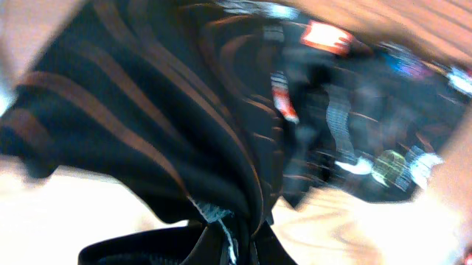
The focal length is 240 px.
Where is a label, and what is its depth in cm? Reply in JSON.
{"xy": [323, 37], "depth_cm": 20.1}
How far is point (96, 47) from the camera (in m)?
0.168
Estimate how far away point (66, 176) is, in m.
0.223
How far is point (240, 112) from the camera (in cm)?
21.5
